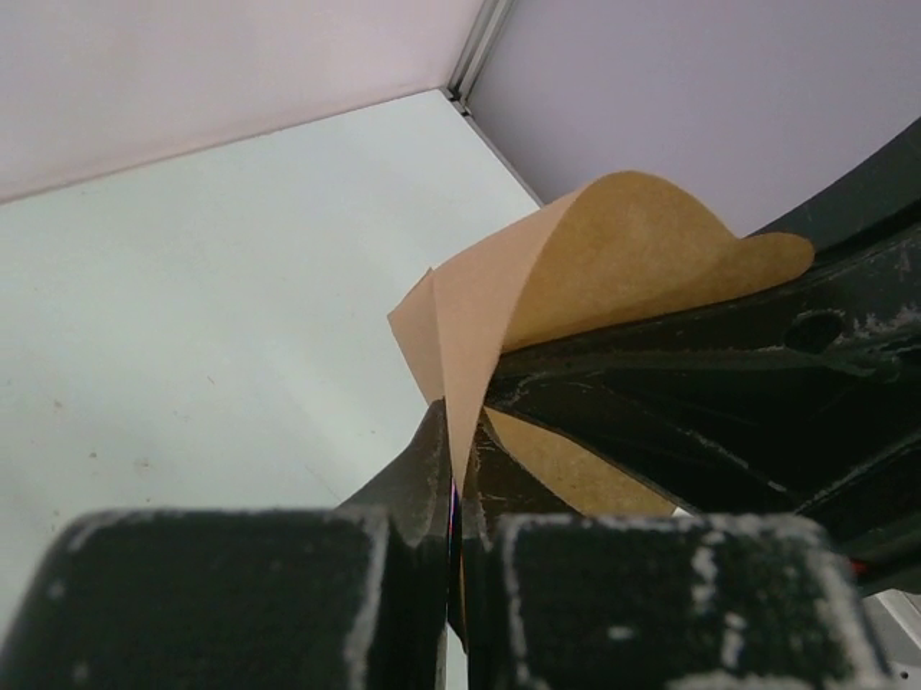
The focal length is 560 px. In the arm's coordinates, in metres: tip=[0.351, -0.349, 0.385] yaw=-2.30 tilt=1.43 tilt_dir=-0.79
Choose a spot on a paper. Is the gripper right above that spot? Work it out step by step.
Paper: pixel (625, 250)
Where the gripper would land: (295, 592)
Error right in the picture ≈ 0.013 m
Error up in the picture ≈ 0.013 m
Picture right, in the arm's axes = (cos(yaw), sin(yaw)) = (cos(-2.30), sin(-2.30)) = (-0.666, -0.746)
Picture up, in the arm's axes = (-sin(yaw), cos(yaw)) = (0.746, -0.666)
Move = error right × picture right + error up × picture up = 0.013 × (-0.666, -0.746) + 0.013 × (0.746, -0.666) = (0.001, -0.018) m
New position = tip + move = (0.351, -0.349) + (0.001, -0.018) = (0.352, -0.367) m
Distance to move = √(0.001² + (-0.018)²) = 0.018 m
Lined up (within 0.02 m)? 0.018 < 0.02, so yes
